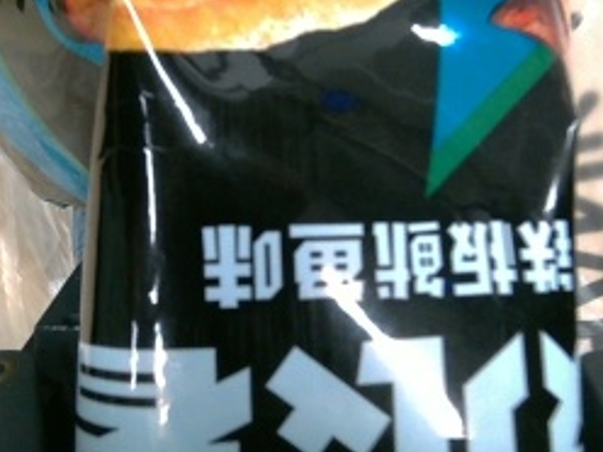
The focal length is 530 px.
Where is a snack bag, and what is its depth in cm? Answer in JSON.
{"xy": [329, 365], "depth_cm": 6.0}
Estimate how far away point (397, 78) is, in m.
0.062
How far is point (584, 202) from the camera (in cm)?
18.3
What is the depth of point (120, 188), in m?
0.061
